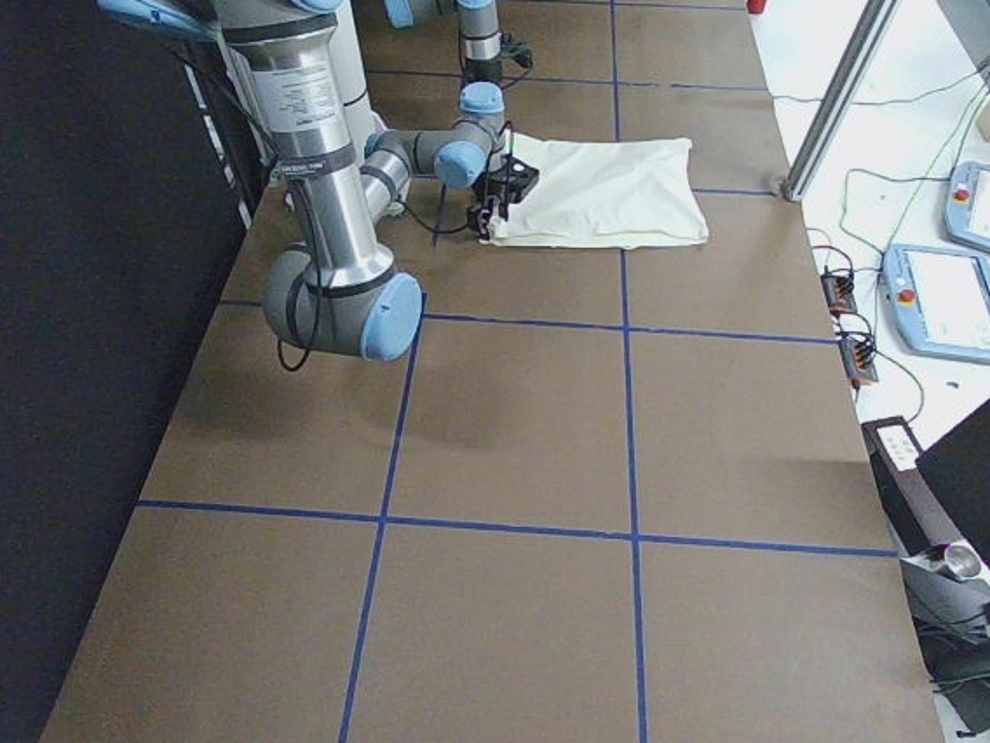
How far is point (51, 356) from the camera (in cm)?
88.1
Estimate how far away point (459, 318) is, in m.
1.251
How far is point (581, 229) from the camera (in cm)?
137.3
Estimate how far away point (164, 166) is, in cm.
111.5
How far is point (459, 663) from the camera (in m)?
0.906
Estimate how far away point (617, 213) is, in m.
1.404
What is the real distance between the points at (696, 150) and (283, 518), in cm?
120.1
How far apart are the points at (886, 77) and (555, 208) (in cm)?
121.8
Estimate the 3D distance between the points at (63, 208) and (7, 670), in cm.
61.4
